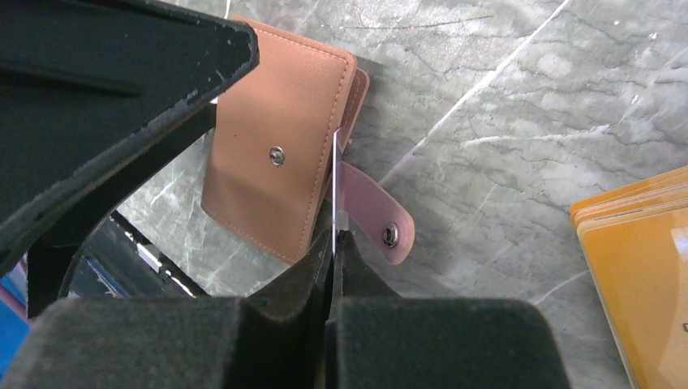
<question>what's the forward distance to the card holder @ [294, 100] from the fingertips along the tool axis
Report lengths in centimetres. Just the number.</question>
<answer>4.3</answer>
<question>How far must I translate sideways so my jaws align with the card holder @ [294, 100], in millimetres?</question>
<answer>18 left</answer>
